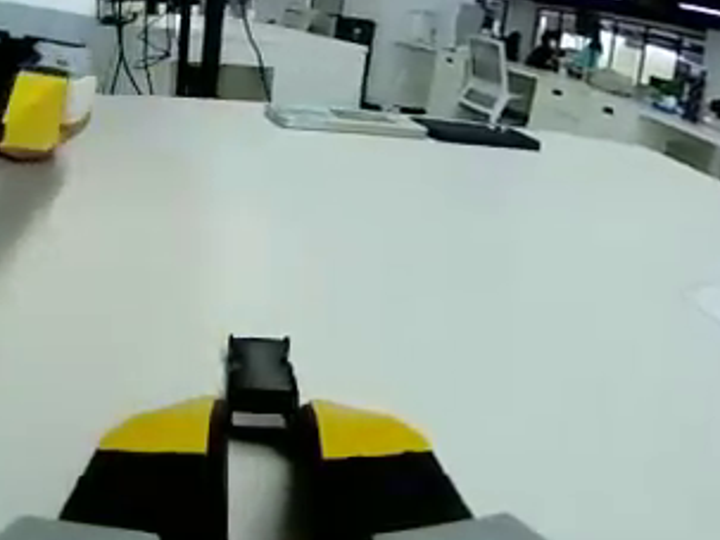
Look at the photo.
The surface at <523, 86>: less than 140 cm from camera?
No
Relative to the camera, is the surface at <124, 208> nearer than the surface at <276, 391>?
No
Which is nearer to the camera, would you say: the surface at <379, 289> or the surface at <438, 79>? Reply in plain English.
Comparing how far the surface at <379, 289> and the surface at <438, 79> are from the camera, the nearer is the surface at <379, 289>.
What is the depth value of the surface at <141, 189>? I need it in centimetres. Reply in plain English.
The surface at <141, 189> sits 25.5 cm from the camera.
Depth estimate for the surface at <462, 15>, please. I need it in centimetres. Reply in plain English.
From the lens, the surface at <462, 15> is about 358.6 cm away.
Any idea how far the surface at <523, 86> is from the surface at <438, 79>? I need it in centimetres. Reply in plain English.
A string stretched from the surface at <523, 86> to the surface at <438, 79> would measure 77.6 cm.
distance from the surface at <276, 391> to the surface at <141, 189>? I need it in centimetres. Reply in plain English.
The direct distance between the surface at <276, 391> and the surface at <141, 189> works out to 17.7 cm.
